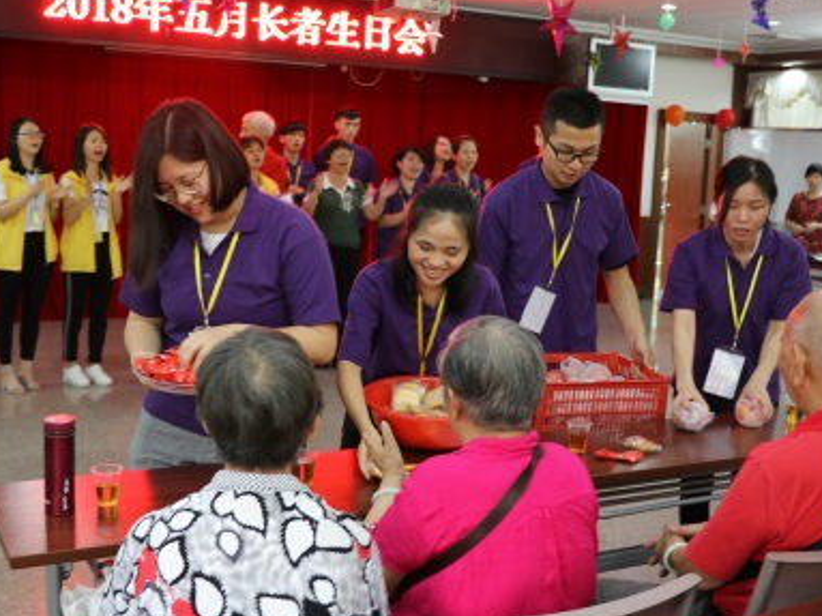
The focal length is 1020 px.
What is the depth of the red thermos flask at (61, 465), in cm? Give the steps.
Edges: (59, 413), (59, 517)
Real span ≈ 20.9 cm
Apparent span = 517 − 413 = 104 px
Distance from the camera = focal length × real span ÷ apparent span = 1020 × 20.9 ÷ 104 = 205.0 cm
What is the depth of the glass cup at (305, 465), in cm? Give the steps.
Edges: (307, 449), (302, 483)
Real span ≈ 7.9 cm
Apparent span = √((307 − 302)² + (483 − 449)²) = 34 px
Distance from the camera = focal length × real span ÷ apparent span = 1020 × 7.9 ÷ 34 = 237.0 cm
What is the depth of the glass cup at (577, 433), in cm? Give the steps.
Edges: (579, 416), (579, 455)
Real span ≈ 9.7 cm
Apparent span = 455 − 416 = 39 px
Distance from the camera = focal length × real span ÷ apparent span = 1020 × 9.7 ÷ 39 = 253.7 cm
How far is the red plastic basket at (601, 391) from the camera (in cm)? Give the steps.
Edges: (542, 393), (669, 390)
Real span ≈ 35.0 cm
Apparent span = √((669 − 542)² + (393 − 390)²) = 127 px
Distance from the camera = focal length × real span ÷ apparent span = 1020 × 35.0 ÷ 127 = 281.1 cm
